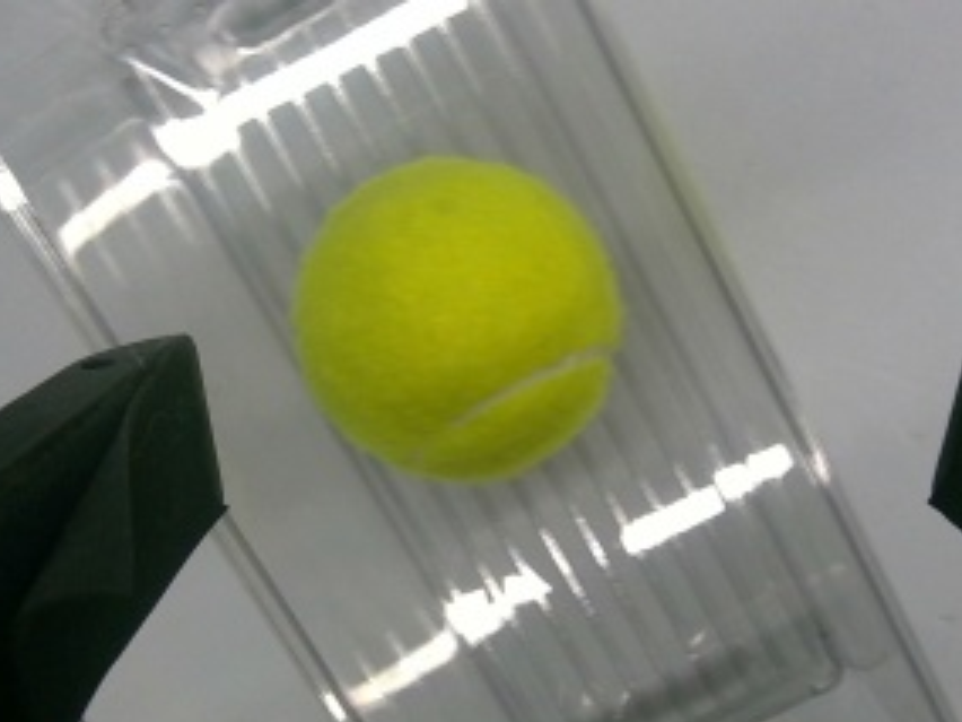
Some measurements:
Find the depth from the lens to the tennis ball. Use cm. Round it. 13cm
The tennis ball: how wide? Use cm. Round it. 6cm
